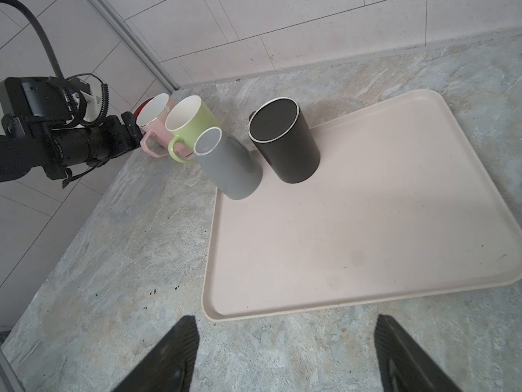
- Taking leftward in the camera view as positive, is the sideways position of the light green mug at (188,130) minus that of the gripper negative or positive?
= positive
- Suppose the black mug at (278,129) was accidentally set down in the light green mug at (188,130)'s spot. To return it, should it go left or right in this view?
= right
